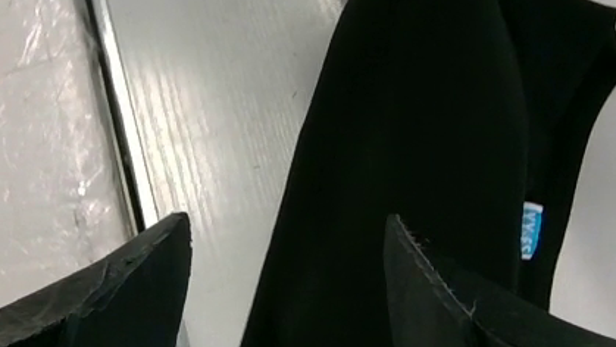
Laterally, the little blue neck tag lies away from the gripper tips by 107 mm to the right.
The gripper's remaining advance to be level with the little blue neck tag is 60 mm.
